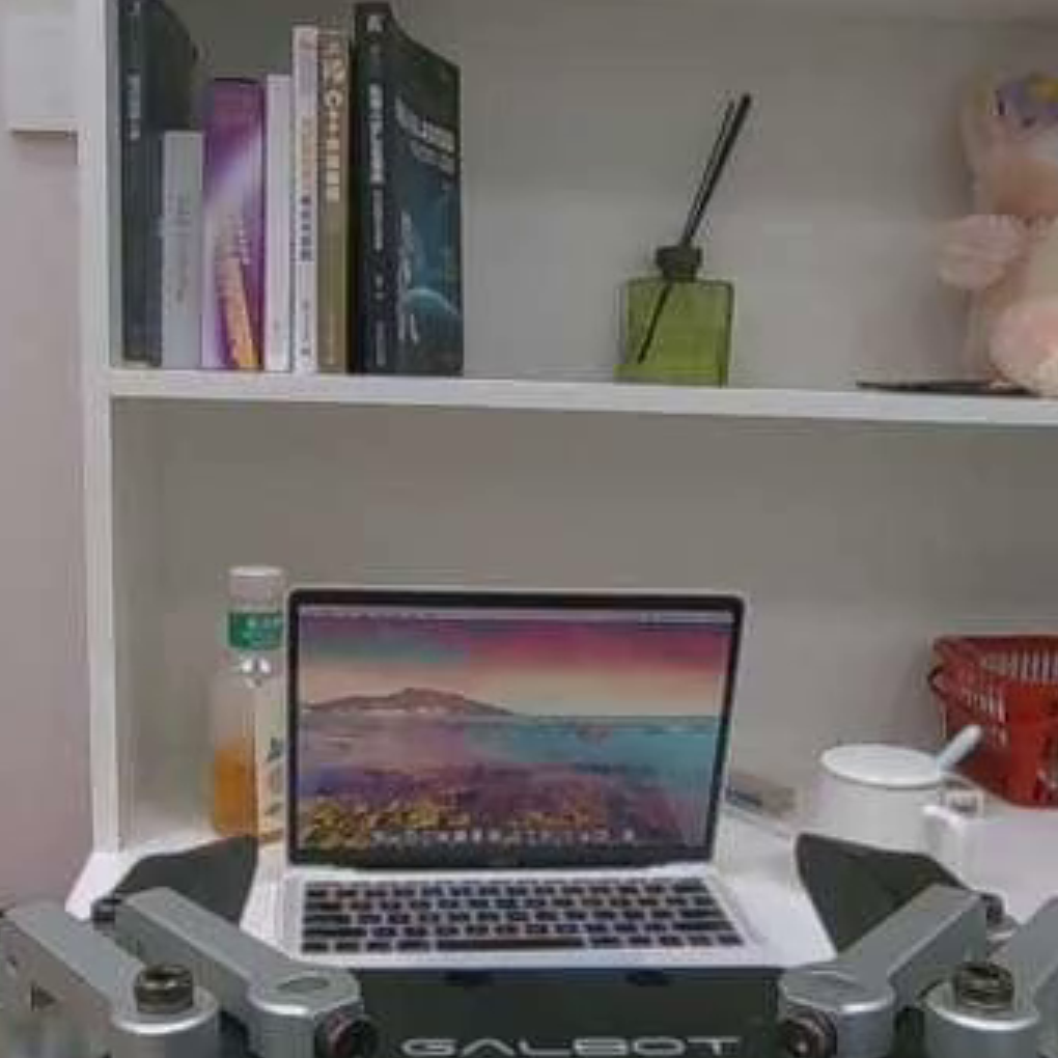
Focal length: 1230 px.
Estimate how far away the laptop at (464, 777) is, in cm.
83.8
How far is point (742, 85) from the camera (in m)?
1.059
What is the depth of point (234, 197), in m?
0.871
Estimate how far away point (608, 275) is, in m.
1.078
